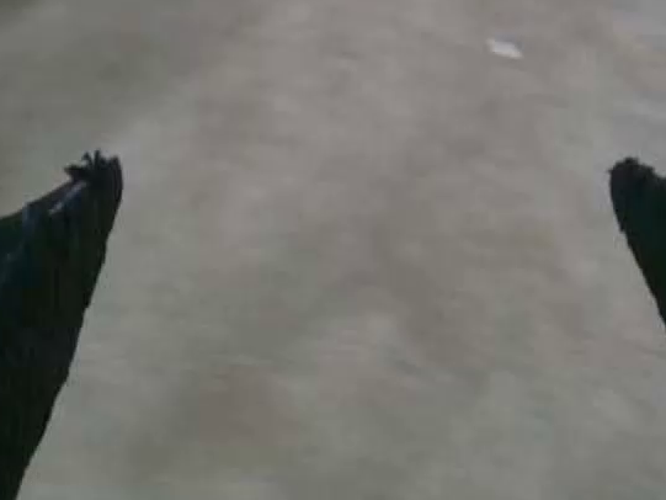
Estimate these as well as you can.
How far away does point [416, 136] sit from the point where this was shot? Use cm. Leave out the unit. 33.8
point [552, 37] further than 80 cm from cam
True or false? False.
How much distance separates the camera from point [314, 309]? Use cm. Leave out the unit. 30.0
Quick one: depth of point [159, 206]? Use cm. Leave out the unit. 32.4
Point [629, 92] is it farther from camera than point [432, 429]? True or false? True.
